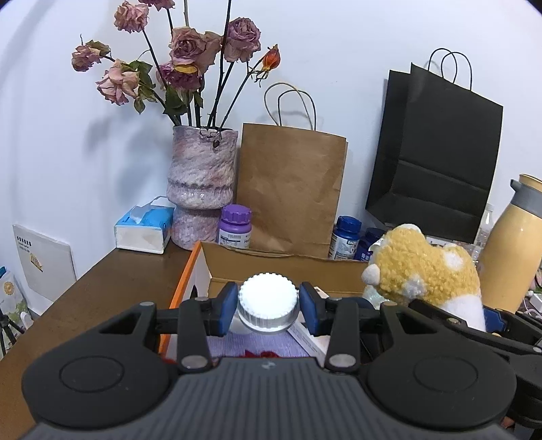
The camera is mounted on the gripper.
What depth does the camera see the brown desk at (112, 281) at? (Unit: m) 0.347 m
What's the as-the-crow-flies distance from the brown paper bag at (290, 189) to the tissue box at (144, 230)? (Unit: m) 0.286 m
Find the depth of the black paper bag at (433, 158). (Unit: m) 0.399 m
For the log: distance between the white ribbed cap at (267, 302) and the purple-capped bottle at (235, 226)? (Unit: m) 0.324 m
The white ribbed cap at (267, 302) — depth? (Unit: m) 0.137 m
